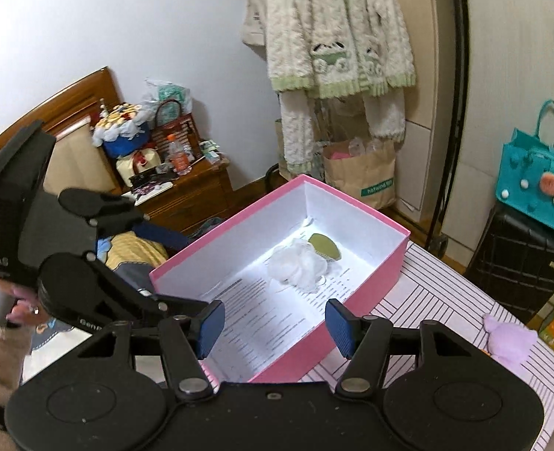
### Kindly provide the distance between the spot at pixel x=275, y=55 and the spot at pixel x=52, y=234. [cm] Reply in plain English.
Just about 78.3 cm.

### Please determine how far apart the spot at pixel x=405, y=191 and the spot at pixel x=205, y=328 are. [cm] Reply in plain English.
approx 138.9 cm

### Please report the distance between the lens and the spot at pixel x=217, y=114. [cm] Reply in plain English.
About 132.9 cm.

